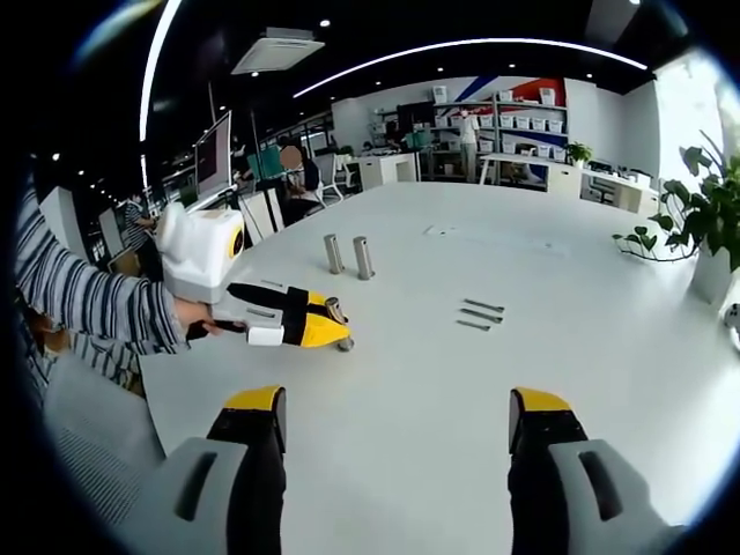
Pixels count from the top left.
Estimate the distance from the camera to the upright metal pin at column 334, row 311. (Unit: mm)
229
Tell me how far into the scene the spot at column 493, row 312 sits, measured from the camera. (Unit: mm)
272
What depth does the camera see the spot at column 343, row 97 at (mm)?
4838
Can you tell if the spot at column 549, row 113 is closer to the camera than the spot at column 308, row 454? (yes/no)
No.
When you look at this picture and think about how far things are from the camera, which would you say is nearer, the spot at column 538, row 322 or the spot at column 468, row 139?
spot at column 538, row 322
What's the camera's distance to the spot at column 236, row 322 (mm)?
177
